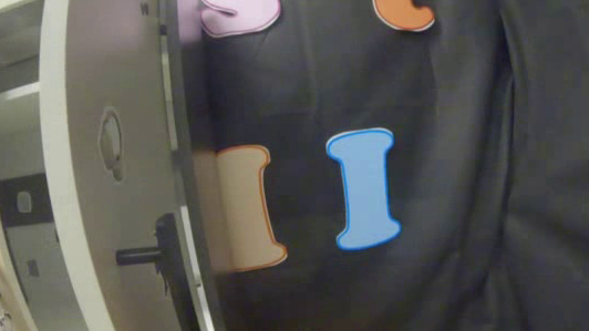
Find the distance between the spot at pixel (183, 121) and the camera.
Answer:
36.4 centimeters.
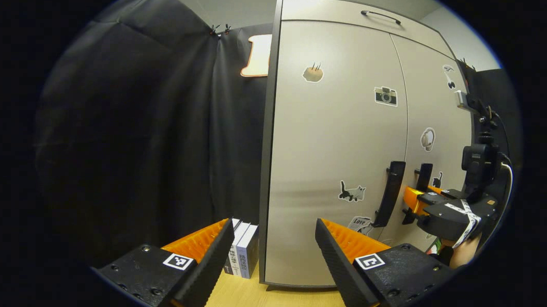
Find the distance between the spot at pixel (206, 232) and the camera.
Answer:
11.2 centimeters.
